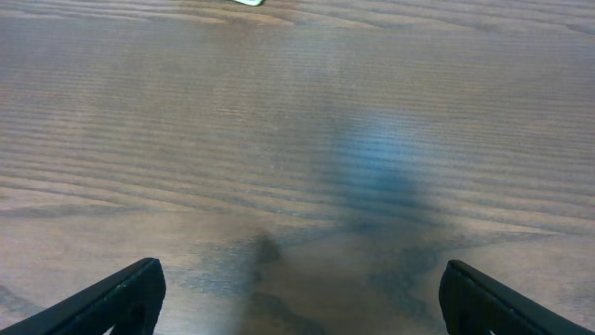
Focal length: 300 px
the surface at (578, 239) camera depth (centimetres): 17
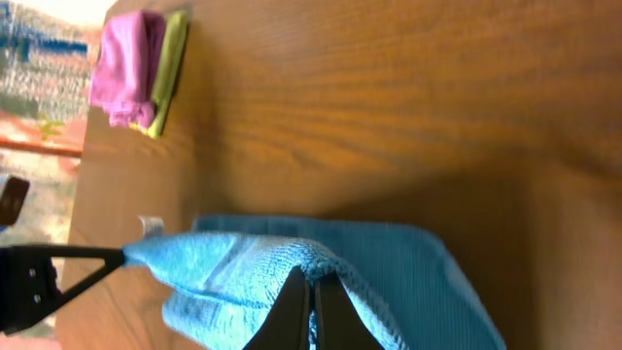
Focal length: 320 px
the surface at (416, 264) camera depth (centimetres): 18
